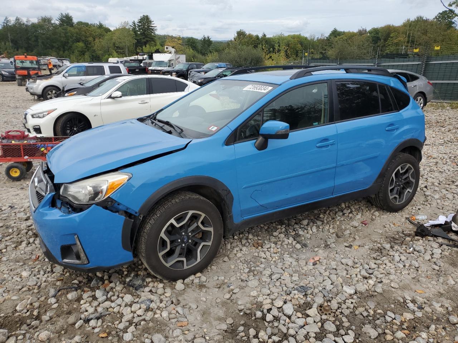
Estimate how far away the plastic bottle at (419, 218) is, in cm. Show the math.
Edge pixels: (409, 217), (427, 217)
Actual span ≈ 22.6 cm
Apparent span = 427 - 409 = 18 px
Focal length ≈ 340 px
Depth = focal length · actual span / apparent span = 340 · 22.6 / 18 = 426.9 cm
